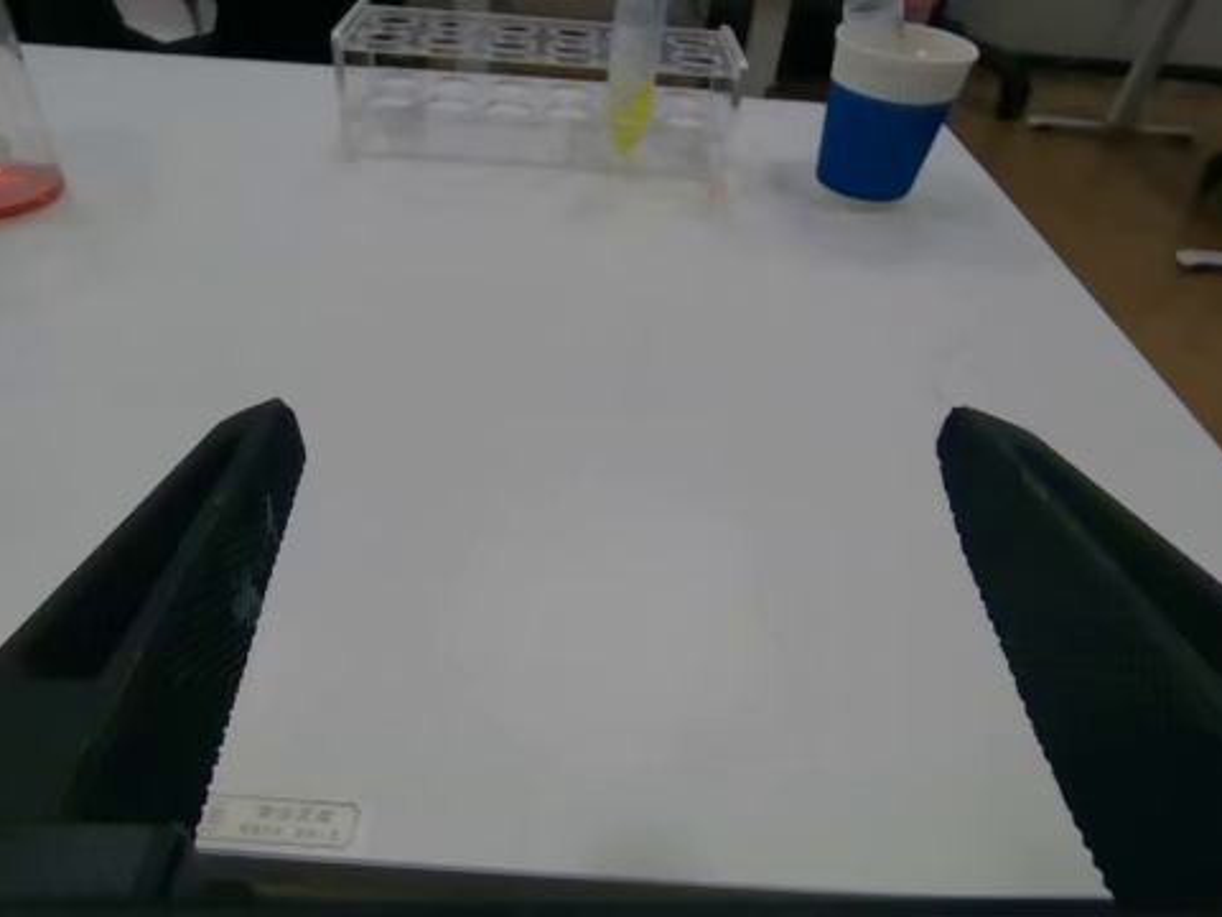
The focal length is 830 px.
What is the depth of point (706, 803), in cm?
22.6
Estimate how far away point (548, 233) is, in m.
0.458
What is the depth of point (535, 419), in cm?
34.2
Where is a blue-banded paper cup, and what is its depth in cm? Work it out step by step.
Pixel: (897, 77)
Opposite edges: (827, 102), (943, 120)
Span in the image = sqrt((943 - 827)**2 + (120 - 102)**2) = 117 px
Physical span ~ 6.5 cm
Depth = focal length * physical span / span in the image = 830 * 6.5 / 117 = 46.1 cm
